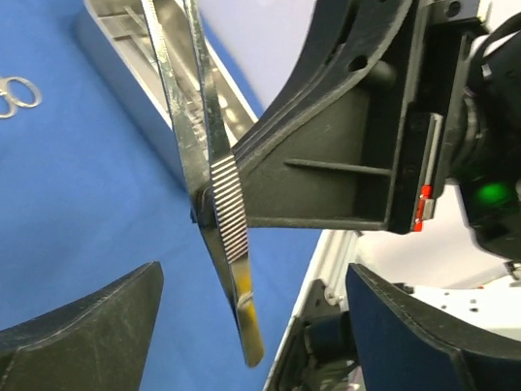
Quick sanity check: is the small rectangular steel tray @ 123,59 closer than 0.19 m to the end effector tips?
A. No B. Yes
A
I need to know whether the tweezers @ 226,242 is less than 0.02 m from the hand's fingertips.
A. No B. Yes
A
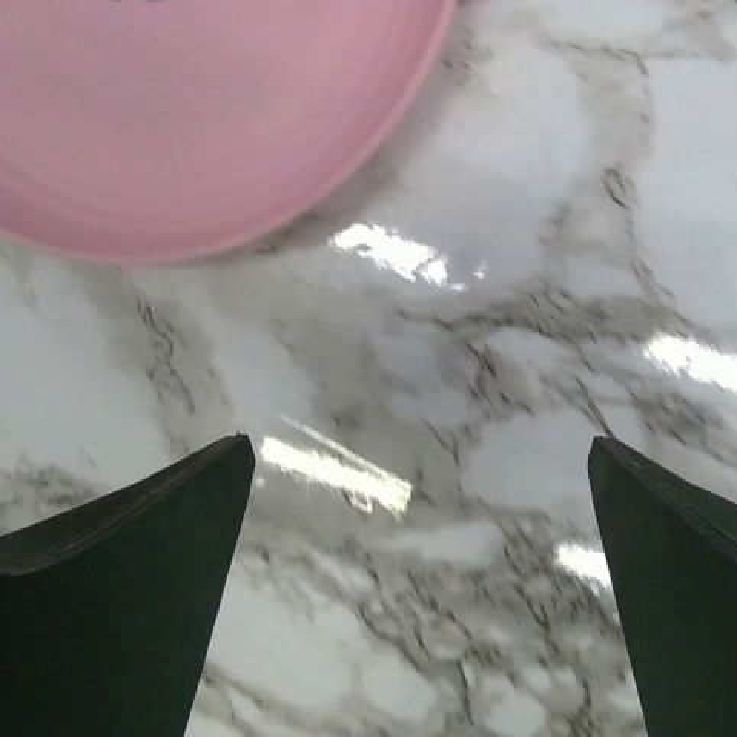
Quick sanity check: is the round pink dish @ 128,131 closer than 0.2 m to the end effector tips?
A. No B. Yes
B
